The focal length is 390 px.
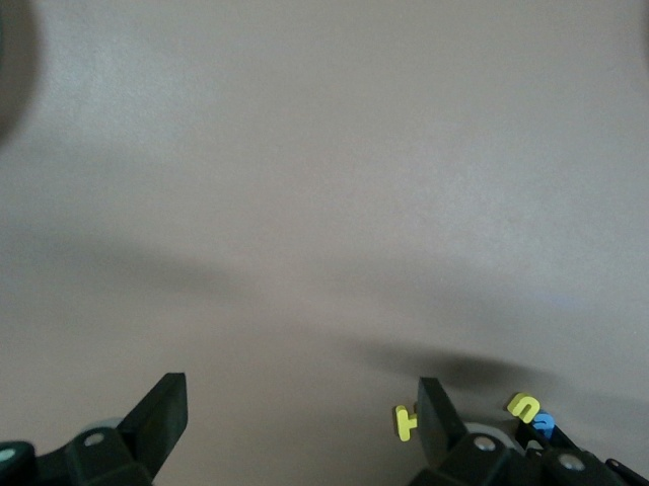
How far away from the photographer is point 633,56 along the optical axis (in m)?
0.328

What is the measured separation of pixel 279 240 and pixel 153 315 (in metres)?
0.119

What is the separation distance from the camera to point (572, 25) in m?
0.319

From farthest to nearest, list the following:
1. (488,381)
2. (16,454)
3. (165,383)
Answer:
(488,381) > (165,383) > (16,454)

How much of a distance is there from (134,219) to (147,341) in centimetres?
10.1

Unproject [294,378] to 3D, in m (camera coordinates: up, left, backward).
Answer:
(-0.114, 0.029, -0.341)

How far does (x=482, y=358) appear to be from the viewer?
359 millimetres

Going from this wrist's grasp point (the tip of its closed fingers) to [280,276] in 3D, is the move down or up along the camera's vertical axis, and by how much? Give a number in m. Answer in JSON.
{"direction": "up", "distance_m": 0.038}

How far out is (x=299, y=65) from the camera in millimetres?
300

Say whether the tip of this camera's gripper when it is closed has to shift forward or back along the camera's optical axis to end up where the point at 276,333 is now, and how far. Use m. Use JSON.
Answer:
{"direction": "forward", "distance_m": 0.168}

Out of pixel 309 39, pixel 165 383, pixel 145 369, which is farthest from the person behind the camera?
pixel 145 369

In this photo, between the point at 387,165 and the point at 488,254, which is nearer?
the point at 387,165

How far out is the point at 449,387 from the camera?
1.181ft

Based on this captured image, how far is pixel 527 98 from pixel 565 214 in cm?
10.6

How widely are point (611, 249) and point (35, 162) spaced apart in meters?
0.486

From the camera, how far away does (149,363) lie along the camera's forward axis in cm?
32.4

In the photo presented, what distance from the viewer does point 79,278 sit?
1.007 ft

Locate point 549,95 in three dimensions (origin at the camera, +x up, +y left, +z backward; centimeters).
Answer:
(12.7, -18.5, -32.6)

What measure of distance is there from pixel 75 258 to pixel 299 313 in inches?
7.14

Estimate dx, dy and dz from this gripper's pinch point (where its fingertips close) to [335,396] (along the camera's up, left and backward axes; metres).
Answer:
(-0.070, -0.017, -0.184)

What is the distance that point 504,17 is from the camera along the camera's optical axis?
311 mm

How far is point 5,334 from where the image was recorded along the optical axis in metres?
0.307

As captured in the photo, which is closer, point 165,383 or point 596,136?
point 165,383

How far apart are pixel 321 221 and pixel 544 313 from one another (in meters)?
0.222

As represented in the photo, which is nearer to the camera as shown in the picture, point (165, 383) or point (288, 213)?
point (165, 383)

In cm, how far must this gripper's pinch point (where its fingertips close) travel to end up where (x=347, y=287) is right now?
17.3

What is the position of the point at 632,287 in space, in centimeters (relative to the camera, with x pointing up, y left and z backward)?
(-3.7, -28.5, -36.5)
